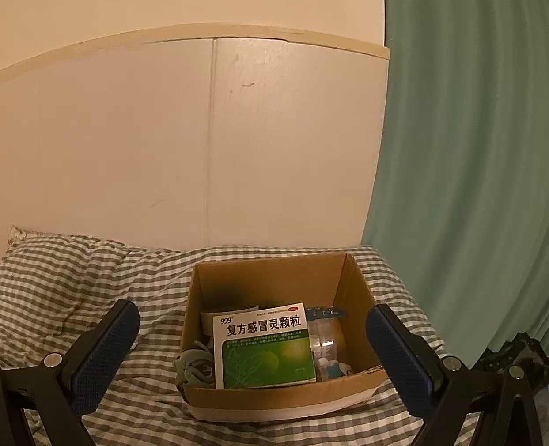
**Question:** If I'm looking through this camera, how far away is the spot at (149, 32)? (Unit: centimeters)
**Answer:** 35.6 cm.

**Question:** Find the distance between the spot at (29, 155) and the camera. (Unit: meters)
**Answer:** 0.405 m.

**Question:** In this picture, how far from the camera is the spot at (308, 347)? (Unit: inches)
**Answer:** 8.5 in.

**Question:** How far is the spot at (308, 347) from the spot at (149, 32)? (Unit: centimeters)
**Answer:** 52.5 cm.

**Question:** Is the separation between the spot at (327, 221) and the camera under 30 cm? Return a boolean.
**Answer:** False

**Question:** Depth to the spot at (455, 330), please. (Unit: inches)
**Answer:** 34.4 in.

